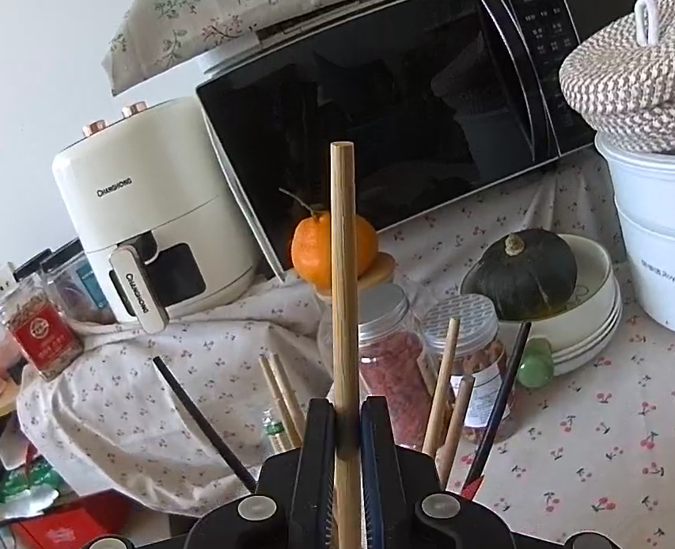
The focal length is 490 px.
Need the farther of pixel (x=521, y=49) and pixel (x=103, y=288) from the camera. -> I think pixel (x=103, y=288).
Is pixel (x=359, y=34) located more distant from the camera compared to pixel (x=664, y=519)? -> Yes
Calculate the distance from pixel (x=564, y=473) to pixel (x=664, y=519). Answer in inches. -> Roughly 3.6 in.
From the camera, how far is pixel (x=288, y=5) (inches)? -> Depth: 17.4 in.
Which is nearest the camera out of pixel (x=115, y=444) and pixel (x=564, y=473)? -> Pixel (x=564, y=473) is nearer.
